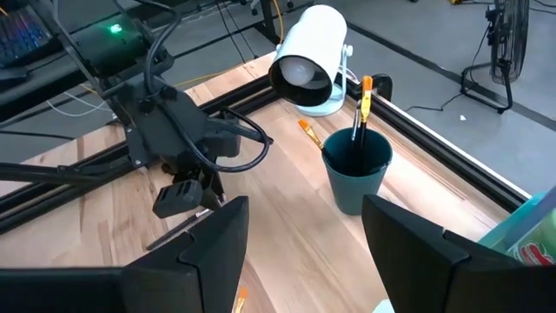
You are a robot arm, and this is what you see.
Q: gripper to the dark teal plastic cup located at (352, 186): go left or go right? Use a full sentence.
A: For alignment with the dark teal plastic cup located at (352, 186), the direction of travel is right.
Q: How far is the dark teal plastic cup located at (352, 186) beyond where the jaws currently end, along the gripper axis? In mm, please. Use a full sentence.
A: The approach-axis offset between the TCP and the dark teal plastic cup located at (352, 186) is 200 mm.
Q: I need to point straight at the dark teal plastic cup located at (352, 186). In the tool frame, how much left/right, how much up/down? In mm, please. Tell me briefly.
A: You'd move 70 mm right and 93 mm down.
